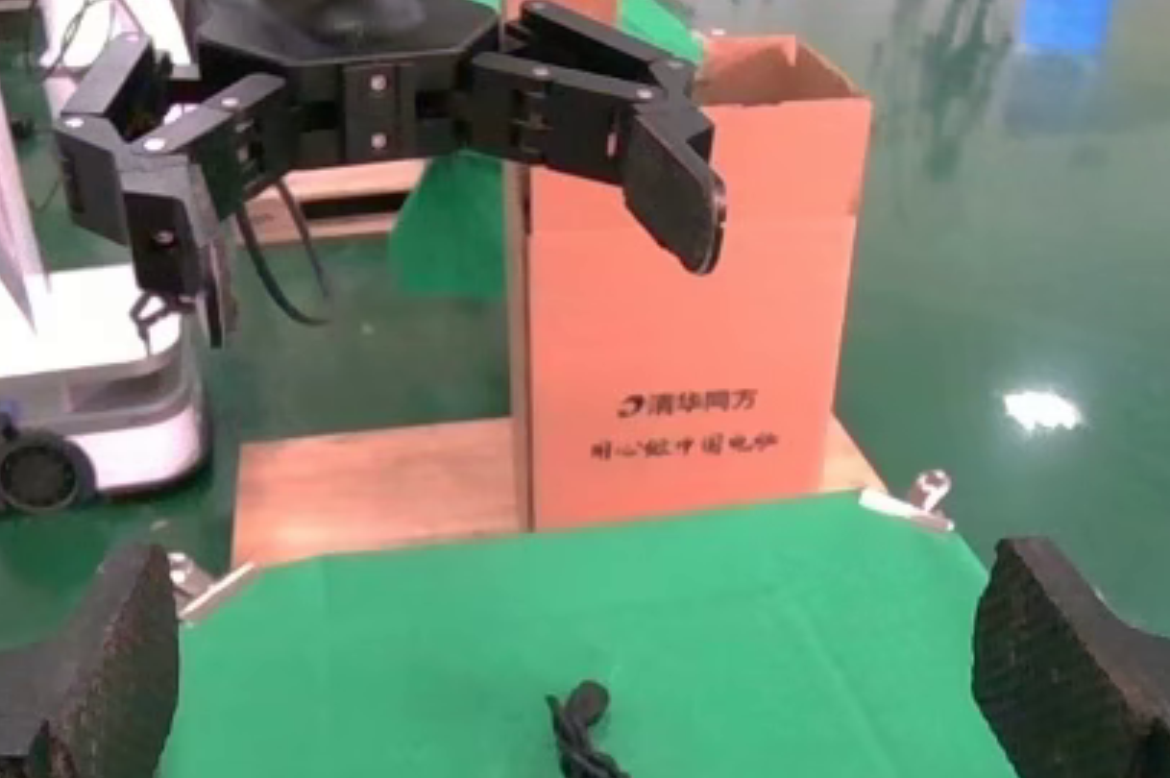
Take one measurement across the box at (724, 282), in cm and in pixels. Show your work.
Physical size ≈ 38.7 cm
Opposite edges: (514, 282), (848, 282)
Size in pixels = 848 - 514 = 334 px
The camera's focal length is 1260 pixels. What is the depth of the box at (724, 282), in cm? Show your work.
Depth = focal length · physical size / size in pixels = 1260 · 38.7 / 334 = 146.0 cm
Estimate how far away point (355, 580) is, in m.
0.921
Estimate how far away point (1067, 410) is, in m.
2.120
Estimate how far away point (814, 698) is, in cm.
79.3
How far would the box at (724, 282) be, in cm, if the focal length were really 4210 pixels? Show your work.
Depth = focal length · physical size / size in pixels = 4210 · 38.7 / 334 = 487.8 cm
